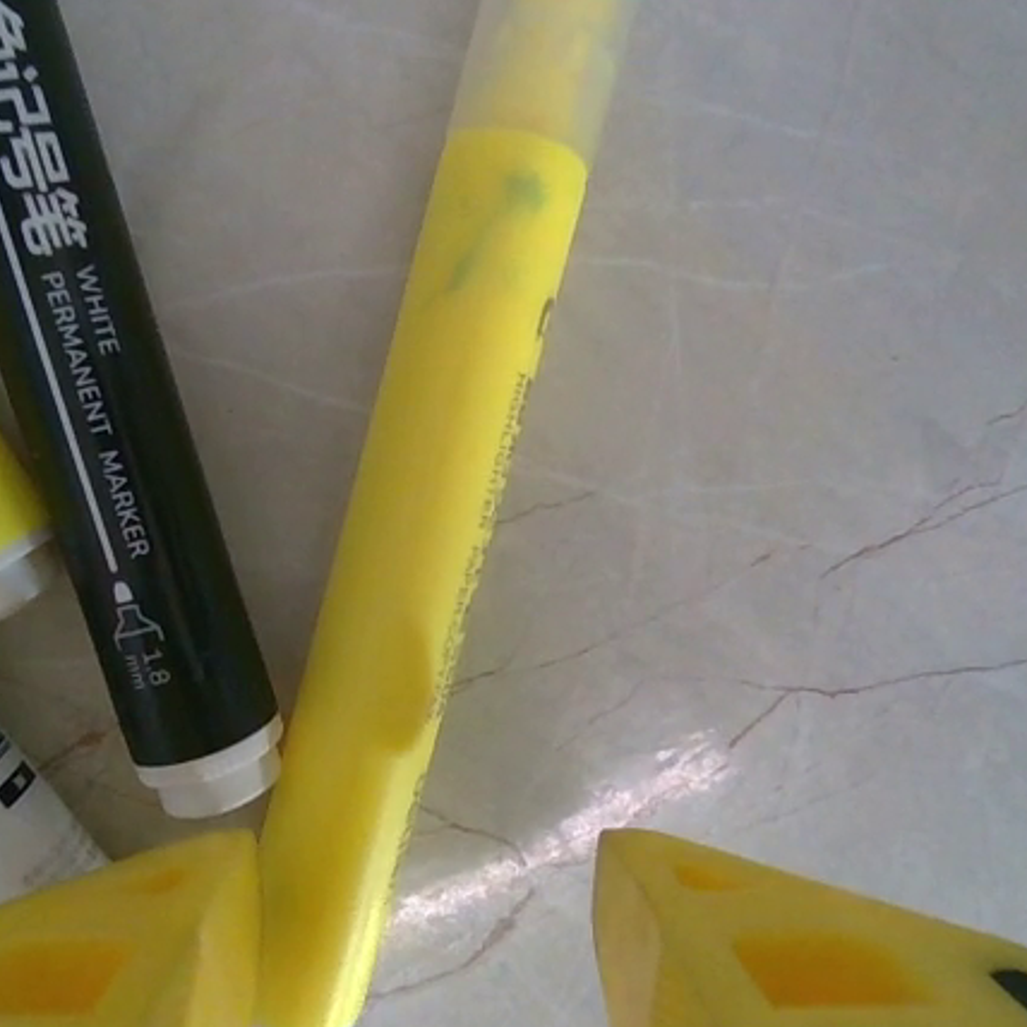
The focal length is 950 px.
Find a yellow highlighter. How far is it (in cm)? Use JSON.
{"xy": [560, 3], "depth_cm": 10.0}
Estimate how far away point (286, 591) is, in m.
0.104
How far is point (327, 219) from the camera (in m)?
0.100
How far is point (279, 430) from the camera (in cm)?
10.2
